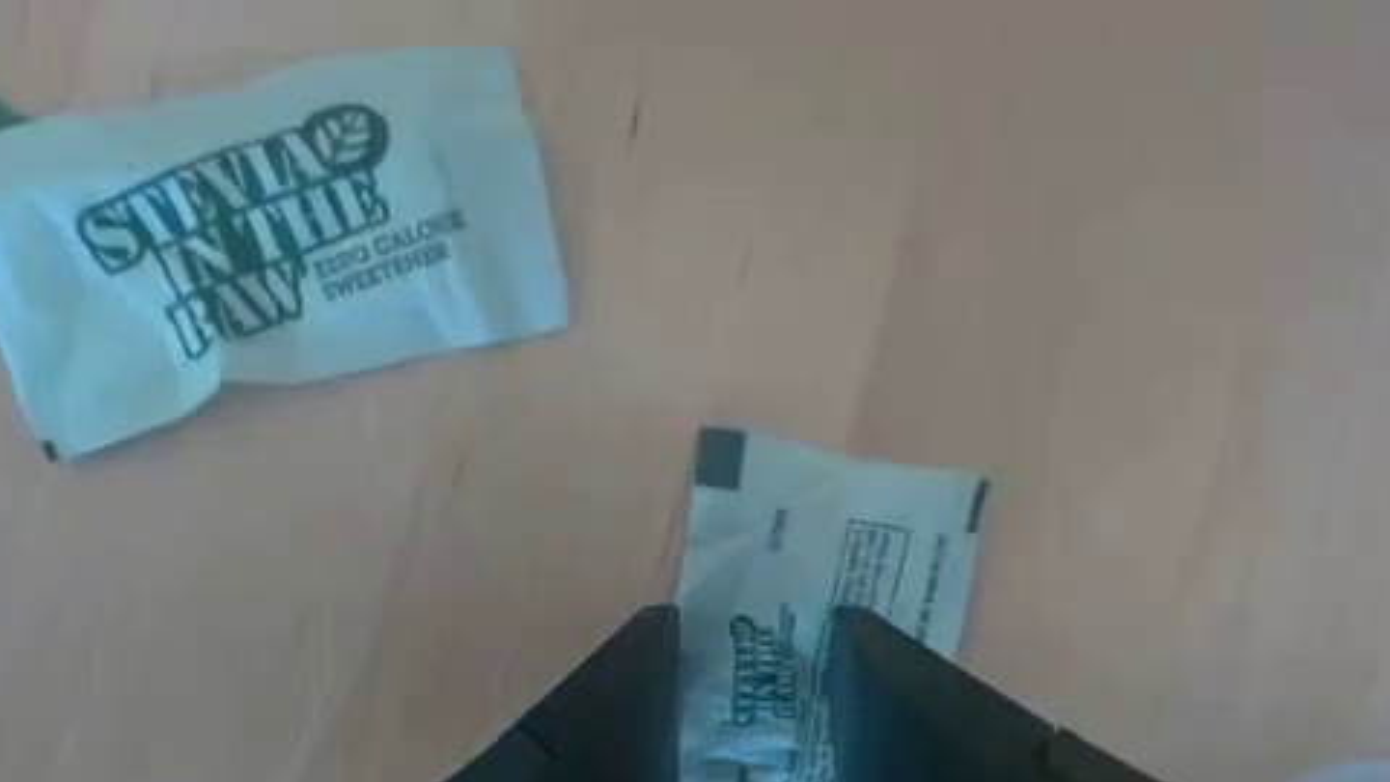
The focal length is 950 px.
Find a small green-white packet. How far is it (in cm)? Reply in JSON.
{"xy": [285, 230], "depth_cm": 9.9}
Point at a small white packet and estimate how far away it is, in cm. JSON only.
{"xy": [823, 531], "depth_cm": 10.8}
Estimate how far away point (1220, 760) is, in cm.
11.5
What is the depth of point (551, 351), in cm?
10.5
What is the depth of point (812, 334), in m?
0.109
